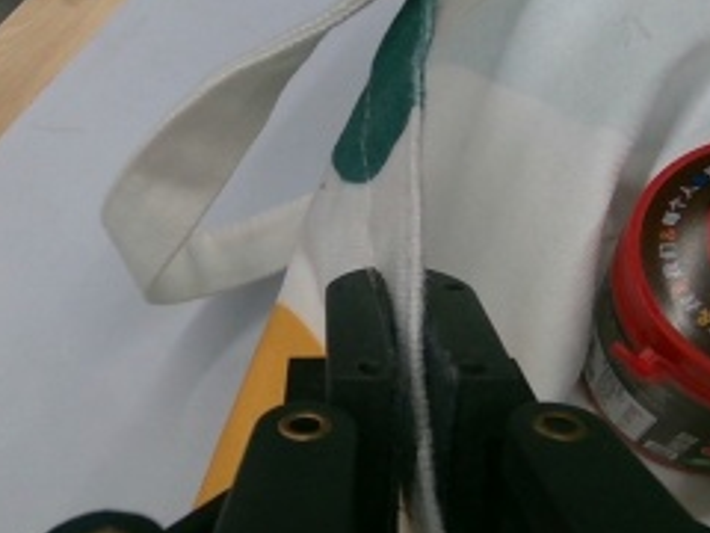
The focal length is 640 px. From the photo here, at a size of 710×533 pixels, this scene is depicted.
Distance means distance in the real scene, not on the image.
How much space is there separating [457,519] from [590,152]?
13.7 cm

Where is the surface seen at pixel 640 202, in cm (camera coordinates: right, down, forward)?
(6.4, -1.4, 14.8)

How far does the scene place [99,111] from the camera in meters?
0.296

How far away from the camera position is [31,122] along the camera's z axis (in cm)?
30.0

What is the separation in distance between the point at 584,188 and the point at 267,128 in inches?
5.46

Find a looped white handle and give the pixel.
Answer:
[164,199]

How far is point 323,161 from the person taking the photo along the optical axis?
257 millimetres

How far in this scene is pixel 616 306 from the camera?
15.0 cm

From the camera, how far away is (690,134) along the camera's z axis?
0.661 ft

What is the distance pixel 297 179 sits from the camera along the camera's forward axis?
255 millimetres

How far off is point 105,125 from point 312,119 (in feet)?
0.323

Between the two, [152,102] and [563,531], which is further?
[152,102]

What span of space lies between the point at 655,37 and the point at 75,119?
0.242m

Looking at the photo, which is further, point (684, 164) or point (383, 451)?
point (684, 164)

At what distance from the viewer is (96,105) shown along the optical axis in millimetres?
298

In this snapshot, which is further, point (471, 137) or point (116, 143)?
point (116, 143)

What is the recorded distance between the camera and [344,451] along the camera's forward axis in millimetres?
67

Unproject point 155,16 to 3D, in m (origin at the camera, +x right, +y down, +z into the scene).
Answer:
(-0.100, -0.125, 0.321)
